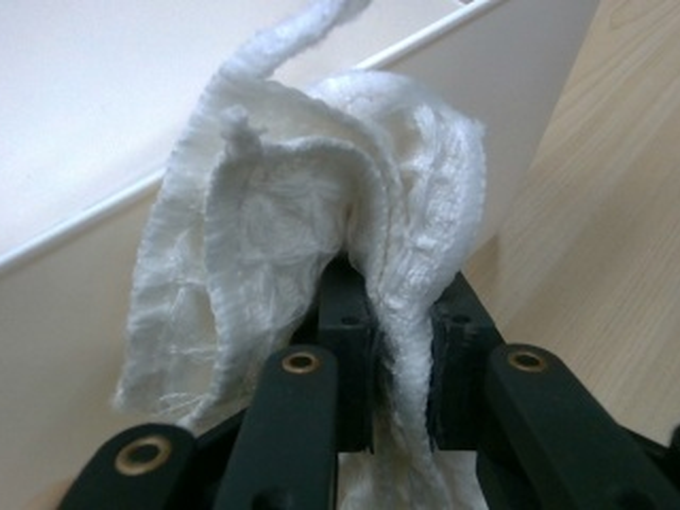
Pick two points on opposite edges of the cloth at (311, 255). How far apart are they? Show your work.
True size ≈ 6.1 cm
Opposite edges: (137, 255), (466, 255)
Apparent size = 466 − 137 = 329 px
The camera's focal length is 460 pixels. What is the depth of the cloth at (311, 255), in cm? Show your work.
Distance from the camera = focal length × true size ÷ apparent size = 460 × 6.1 ÷ 329 = 8.5 cm
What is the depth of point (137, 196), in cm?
8.1
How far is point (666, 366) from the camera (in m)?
0.19
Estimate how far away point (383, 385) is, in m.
0.09
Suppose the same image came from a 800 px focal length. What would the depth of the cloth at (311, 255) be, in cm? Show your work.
Distance from the camera = focal length × true size ÷ apparent size = 800 × 6.1 ÷ 329 = 14.8 cm
